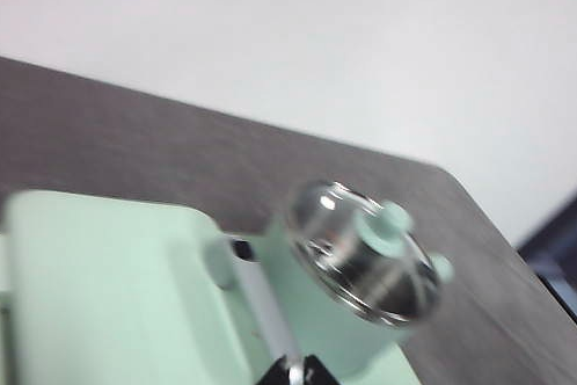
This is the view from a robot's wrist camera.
* **physical length of the lid:** 5.9 in
* **the lid range from camera:** 16.9 in
